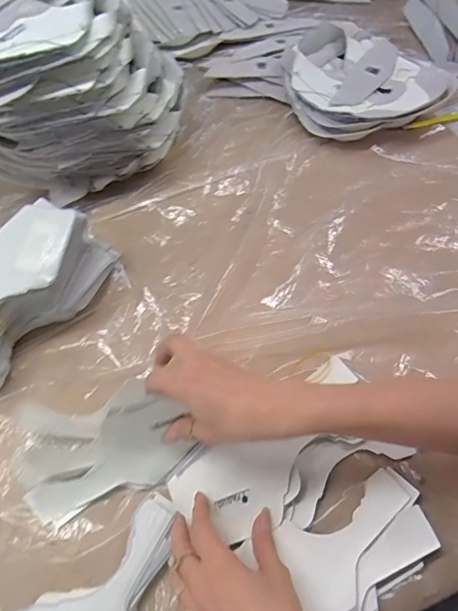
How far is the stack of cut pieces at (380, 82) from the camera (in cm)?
67.5
